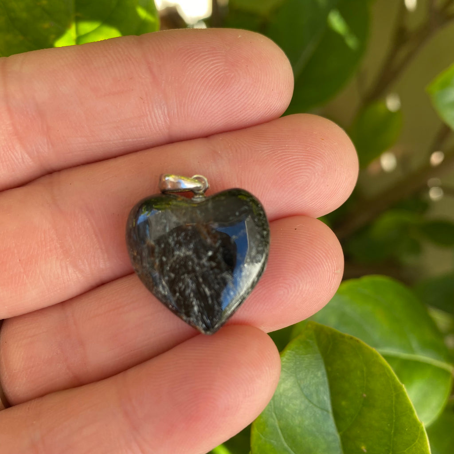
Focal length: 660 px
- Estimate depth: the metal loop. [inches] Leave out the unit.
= 4.1
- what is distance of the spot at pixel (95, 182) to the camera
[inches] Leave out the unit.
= 4.3
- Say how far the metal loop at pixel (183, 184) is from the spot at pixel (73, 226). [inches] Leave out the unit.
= 0.8
